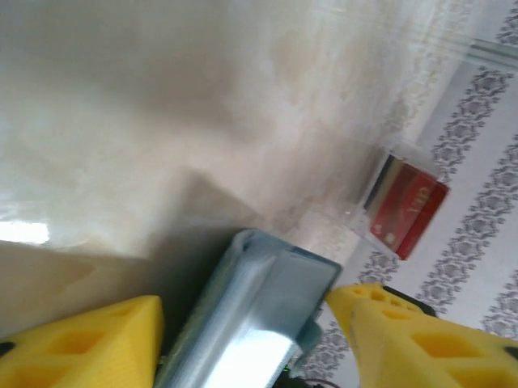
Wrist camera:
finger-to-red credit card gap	27.8 cm
